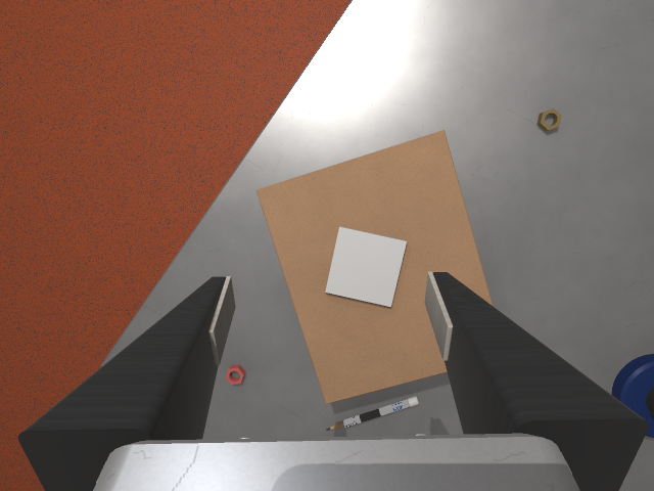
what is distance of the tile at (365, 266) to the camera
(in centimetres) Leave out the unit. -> 44.2
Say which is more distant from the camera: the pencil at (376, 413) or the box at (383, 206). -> pencil
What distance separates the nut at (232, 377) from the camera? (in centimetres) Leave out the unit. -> 53.6
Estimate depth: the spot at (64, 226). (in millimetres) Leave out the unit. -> 1357
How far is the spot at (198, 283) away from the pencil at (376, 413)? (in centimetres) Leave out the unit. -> 25.3
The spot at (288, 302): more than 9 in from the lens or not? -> yes
